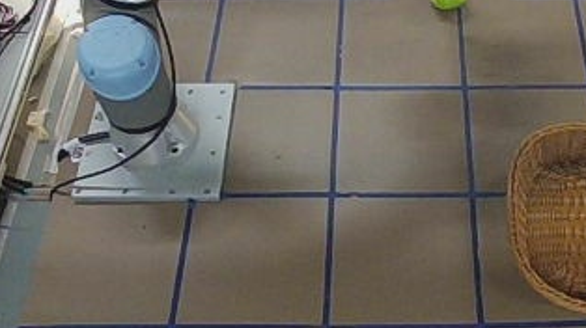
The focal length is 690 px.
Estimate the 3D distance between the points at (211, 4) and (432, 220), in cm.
67.4
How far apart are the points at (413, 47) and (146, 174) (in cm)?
55.7
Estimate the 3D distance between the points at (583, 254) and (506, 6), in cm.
58.5
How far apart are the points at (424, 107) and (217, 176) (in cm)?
39.7
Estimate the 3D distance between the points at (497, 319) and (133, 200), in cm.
64.4
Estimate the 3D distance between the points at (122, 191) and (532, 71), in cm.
77.8
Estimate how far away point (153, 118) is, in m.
1.105
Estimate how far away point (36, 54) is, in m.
2.259
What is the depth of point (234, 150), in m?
1.232
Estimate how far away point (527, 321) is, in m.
1.066
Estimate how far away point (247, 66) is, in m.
1.325
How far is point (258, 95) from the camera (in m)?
1.298
